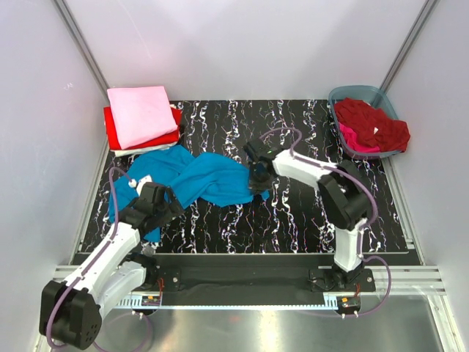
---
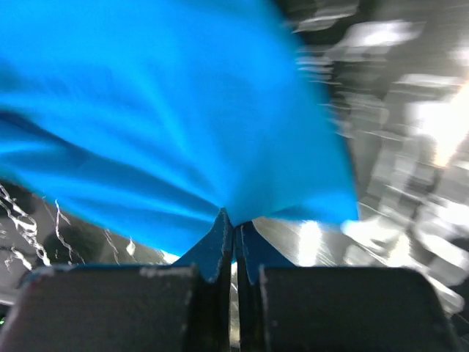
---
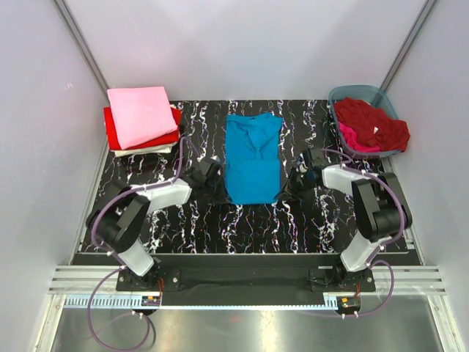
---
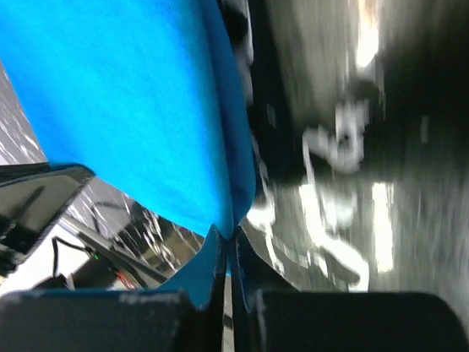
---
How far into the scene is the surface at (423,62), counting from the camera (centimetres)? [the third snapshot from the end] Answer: 11.0
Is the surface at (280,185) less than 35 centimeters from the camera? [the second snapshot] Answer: yes
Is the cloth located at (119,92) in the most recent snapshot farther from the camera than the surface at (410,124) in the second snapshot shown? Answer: yes
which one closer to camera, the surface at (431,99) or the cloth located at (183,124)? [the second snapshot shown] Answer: surface at (431,99)
